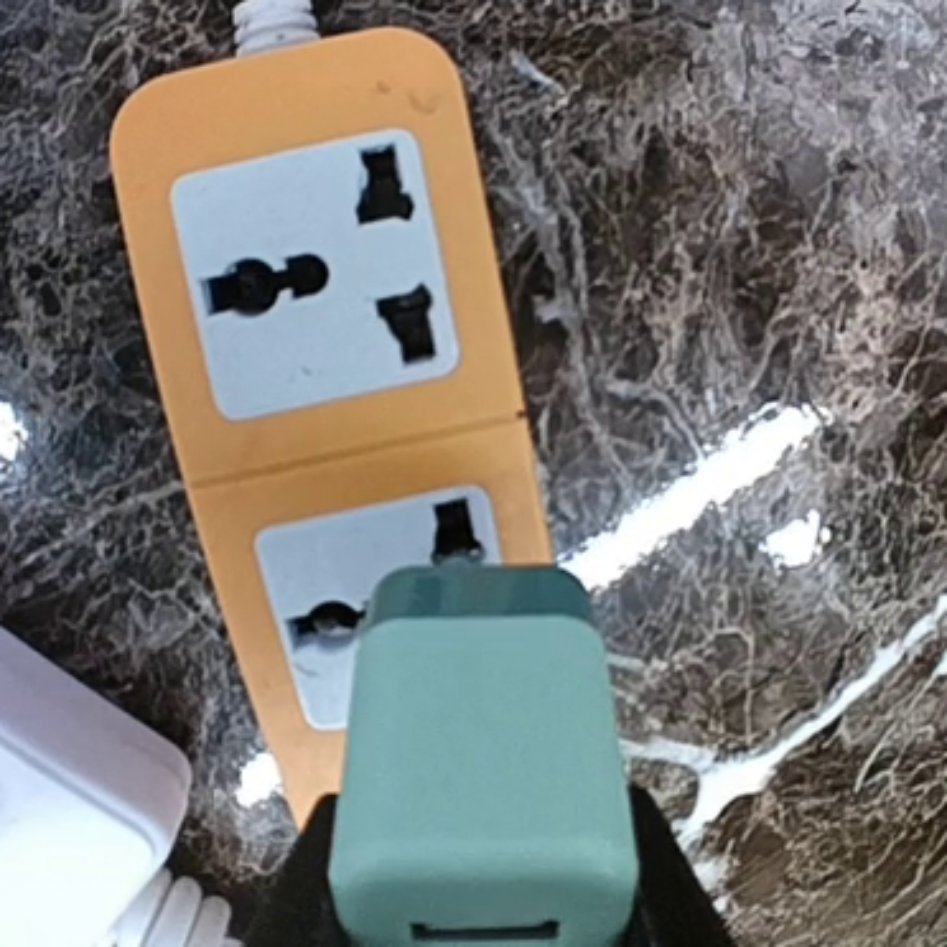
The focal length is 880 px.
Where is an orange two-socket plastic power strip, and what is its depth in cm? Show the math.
Pixel: (451, 431)
Edge pixels: (178, 458), (521, 385)
Span in the image = sqrt((521 - 178)**2 + (458 - 385)**2) = 351 px
Physical span ~ 4.8 cm
Distance from the camera = focal length * physical span / span in the image = 880 * 4.8 / 351 = 12.0 cm
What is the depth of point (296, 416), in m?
0.12
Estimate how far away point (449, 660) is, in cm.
8.4
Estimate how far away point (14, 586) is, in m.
0.15
